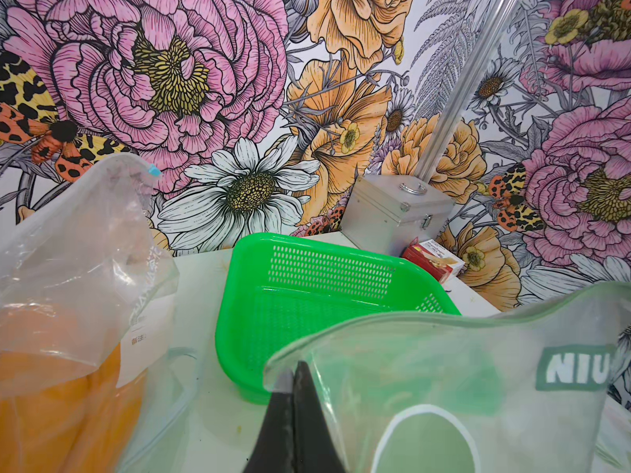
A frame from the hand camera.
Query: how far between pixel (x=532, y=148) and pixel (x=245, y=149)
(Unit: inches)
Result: 26.5 inches
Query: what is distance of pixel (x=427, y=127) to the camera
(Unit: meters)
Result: 0.772 meters
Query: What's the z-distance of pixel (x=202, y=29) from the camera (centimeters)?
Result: 33.9 centimeters
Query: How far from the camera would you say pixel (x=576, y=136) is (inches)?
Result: 23.9 inches
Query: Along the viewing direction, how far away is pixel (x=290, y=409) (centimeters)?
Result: 7.3 centimeters
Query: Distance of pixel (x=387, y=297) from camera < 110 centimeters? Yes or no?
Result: Yes
